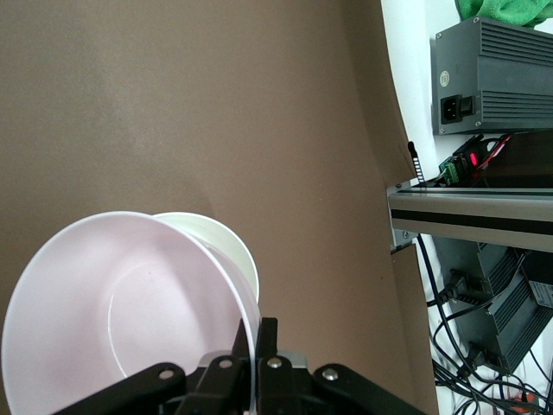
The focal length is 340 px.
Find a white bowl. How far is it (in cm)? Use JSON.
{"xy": [122, 296], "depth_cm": 19.0}
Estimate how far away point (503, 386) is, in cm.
50.9
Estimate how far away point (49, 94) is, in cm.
22.0
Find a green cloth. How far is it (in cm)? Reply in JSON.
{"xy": [519, 17], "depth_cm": 40.2}
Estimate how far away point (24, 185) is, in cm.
21.7
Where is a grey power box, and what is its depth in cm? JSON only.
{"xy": [492, 71], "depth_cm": 37.1}
